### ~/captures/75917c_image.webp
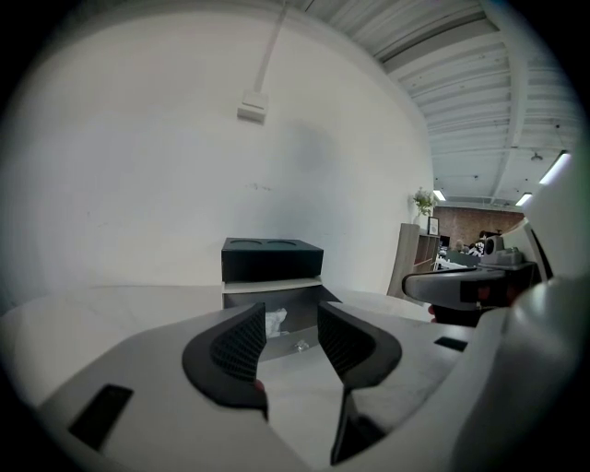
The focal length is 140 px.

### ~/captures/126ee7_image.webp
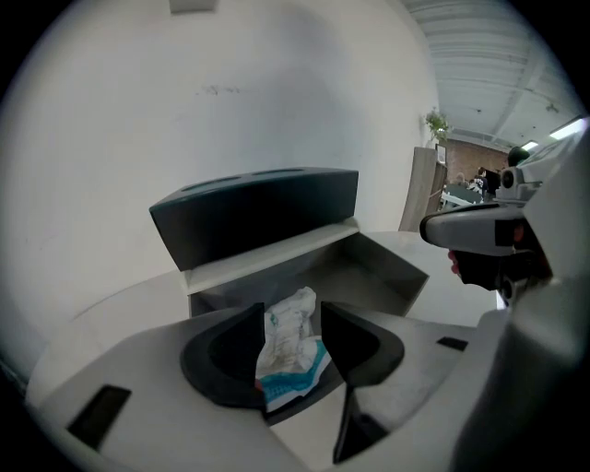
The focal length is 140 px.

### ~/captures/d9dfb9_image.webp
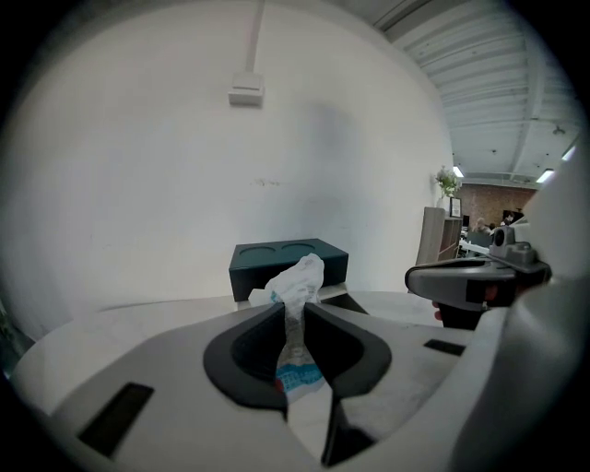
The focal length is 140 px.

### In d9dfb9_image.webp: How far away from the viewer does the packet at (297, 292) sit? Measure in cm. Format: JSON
{"value_cm": 12}

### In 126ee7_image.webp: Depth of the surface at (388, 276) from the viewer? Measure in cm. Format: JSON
{"value_cm": 17}

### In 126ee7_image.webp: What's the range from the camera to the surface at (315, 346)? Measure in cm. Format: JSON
{"value_cm": 11}

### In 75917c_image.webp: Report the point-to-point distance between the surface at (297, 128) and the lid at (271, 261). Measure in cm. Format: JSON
{"value_cm": 46}

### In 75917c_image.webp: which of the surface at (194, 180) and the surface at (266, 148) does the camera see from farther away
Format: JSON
{"value": "surface at (266, 148)"}

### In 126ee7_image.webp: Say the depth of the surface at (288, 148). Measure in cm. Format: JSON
{"value_cm": 26}

